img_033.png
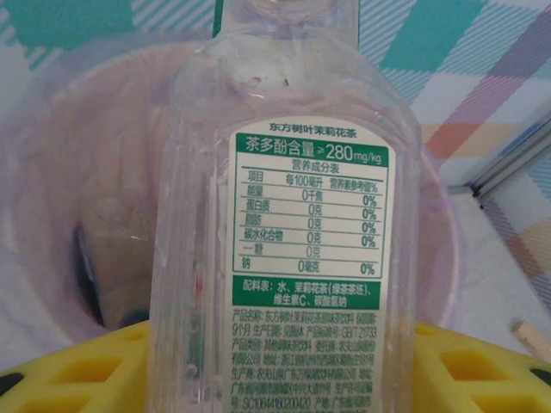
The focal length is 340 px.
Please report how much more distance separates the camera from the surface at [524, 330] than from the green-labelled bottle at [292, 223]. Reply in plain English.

With the green-labelled bottle at [292, 223] set to zero depth, the surface at [524, 330] sits at 477 millimeters.

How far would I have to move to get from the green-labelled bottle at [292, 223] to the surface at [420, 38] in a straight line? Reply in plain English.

The Euclidean distance from the green-labelled bottle at [292, 223] to the surface at [420, 38] measures 396 millimeters.

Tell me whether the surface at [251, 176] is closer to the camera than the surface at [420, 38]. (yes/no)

Yes.

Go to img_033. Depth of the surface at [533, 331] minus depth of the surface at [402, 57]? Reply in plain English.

Seen from the camera, the surface at [533, 331] lies further off than the surface at [402, 57] by about 154 millimeters.

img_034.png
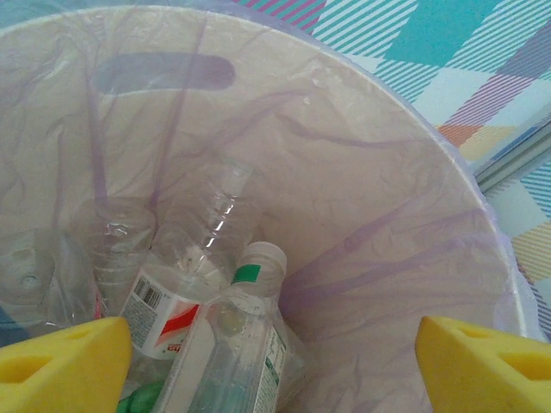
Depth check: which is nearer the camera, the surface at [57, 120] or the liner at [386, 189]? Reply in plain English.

Of the surface at [57, 120] and the liner at [386, 189], nearest the camera position is the surface at [57, 120].

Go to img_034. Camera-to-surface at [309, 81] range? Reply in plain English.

The surface at [309, 81] appears at a camera distance of 223 millimeters.

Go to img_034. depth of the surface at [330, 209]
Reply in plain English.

From where the picture was taken, the surface at [330, 209] is about 280 millimeters away.

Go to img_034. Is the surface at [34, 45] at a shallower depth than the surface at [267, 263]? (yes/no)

Yes.

